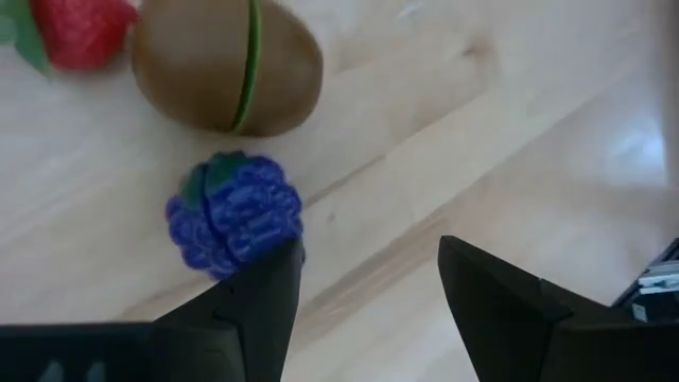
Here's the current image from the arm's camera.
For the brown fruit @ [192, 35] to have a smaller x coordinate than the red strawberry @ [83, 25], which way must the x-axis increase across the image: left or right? Left
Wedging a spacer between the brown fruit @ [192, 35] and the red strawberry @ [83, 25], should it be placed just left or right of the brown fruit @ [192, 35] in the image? Left
